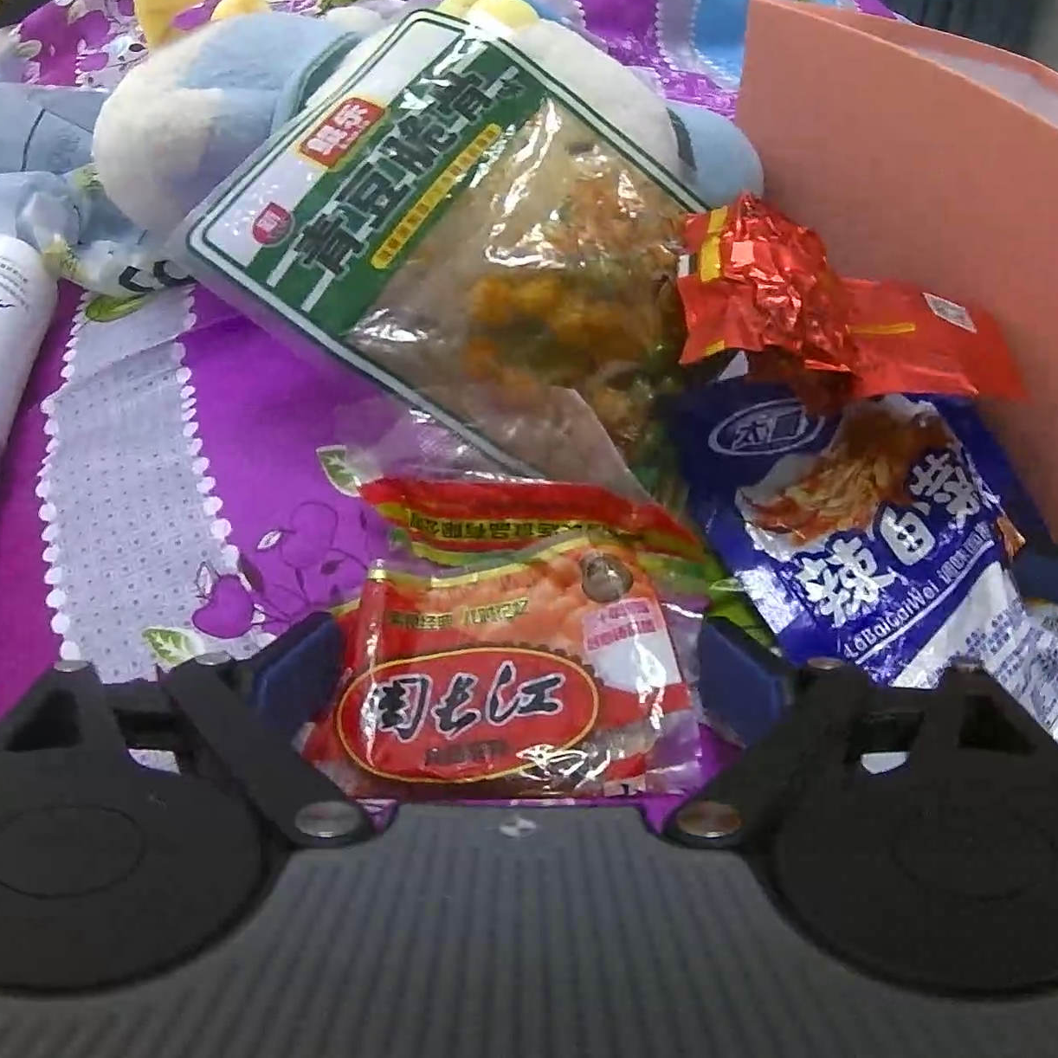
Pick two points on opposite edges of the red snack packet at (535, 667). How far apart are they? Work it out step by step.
Actual size ~ 7.2 cm
Endpoints: (345, 676), (676, 661)
Size in the image = sqrt((676 - 345)**2 + (676 - 661)**2) = 331 px
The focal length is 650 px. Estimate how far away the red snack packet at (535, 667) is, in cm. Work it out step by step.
Distance = focal length * actual size / size in the image = 650 * 7.2 / 331 = 14.1 cm
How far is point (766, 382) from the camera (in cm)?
15.3
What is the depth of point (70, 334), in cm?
22.6
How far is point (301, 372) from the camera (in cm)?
20.6
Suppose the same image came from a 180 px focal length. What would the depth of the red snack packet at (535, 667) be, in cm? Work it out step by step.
Distance = focal length * actual size / size in the image = 180 * 7.2 / 331 = 3.9 cm
